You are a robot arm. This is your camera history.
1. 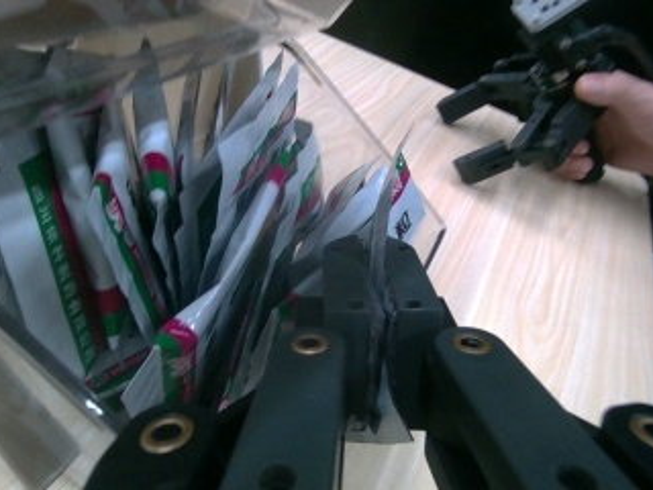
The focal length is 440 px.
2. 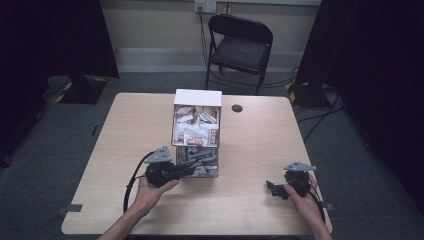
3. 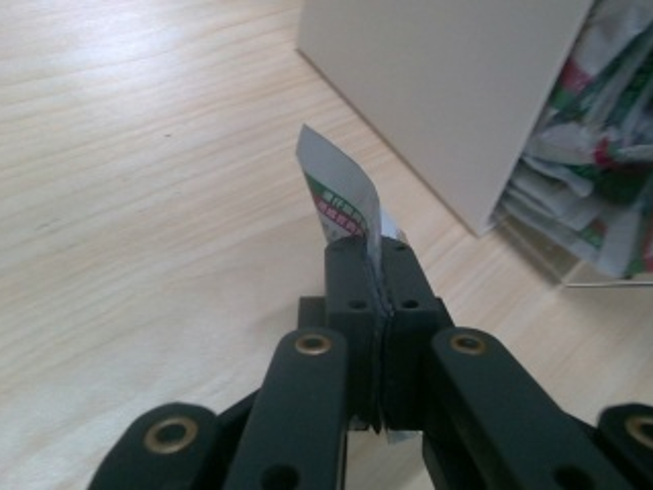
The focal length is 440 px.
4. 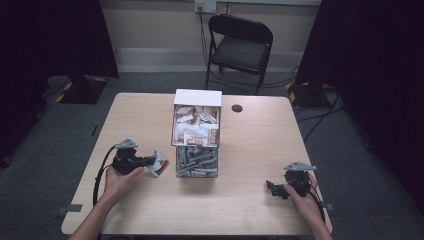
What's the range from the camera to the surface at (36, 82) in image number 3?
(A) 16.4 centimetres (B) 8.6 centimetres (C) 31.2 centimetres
A
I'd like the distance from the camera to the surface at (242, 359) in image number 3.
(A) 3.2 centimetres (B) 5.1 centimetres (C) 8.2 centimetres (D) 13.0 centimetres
D
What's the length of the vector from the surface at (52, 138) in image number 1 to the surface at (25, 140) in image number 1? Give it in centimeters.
0.7 centimetres
